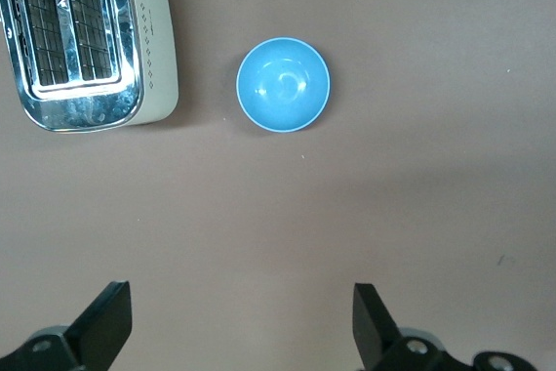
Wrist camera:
Between the blue bowl at pixel (283,78) and the toaster at pixel (83,2), the distance is 28.9 cm.
The blue bowl measures 13.9 cm across.
